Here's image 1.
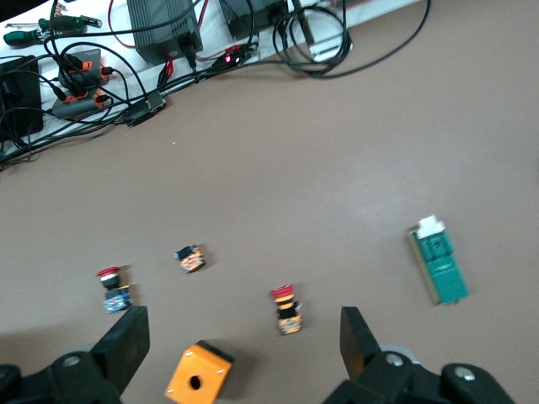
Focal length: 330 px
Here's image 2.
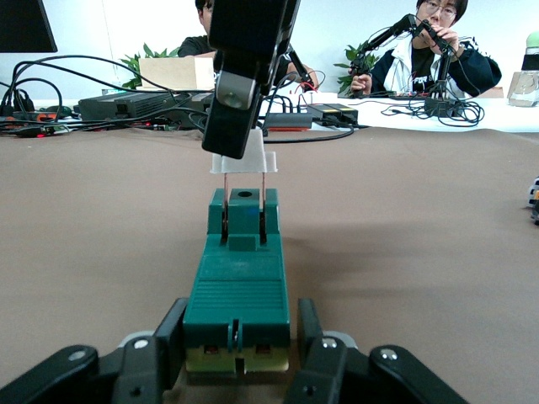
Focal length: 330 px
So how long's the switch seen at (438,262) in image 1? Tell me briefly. About 5 inches, I think.
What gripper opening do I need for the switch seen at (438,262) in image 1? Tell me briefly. Somewhere near 2 inches.
